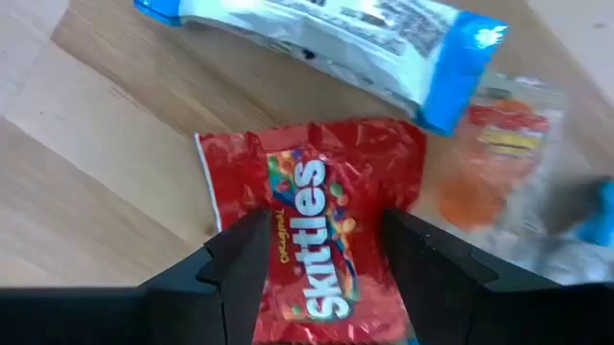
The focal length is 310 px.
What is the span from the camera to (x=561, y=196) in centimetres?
11.1

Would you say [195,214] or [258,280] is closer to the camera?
[258,280]

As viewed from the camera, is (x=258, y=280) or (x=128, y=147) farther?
(x=128, y=147)

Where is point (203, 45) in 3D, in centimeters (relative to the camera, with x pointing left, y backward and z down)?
(3.2, -9.7, -3.9)

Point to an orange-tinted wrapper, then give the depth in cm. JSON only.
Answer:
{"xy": [494, 164], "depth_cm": 10.4}

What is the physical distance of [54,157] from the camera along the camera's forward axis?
0.352ft

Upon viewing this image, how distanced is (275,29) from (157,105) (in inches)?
1.91

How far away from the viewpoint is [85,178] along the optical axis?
4.31 inches

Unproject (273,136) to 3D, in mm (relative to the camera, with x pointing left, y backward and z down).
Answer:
(10, -100, -11)

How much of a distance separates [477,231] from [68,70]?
0.147 meters

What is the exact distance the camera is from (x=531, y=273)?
0.208 ft

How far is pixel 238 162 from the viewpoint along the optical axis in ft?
0.331

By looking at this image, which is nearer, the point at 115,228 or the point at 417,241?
the point at 417,241

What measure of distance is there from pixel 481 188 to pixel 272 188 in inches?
2.80

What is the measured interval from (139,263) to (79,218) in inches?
1.07

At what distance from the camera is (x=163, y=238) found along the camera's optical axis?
0.381 ft

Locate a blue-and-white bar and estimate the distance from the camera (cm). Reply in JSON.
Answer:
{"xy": [326, 34], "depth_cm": 8.1}

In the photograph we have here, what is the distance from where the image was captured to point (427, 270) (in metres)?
0.079

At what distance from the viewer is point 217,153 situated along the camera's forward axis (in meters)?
0.101
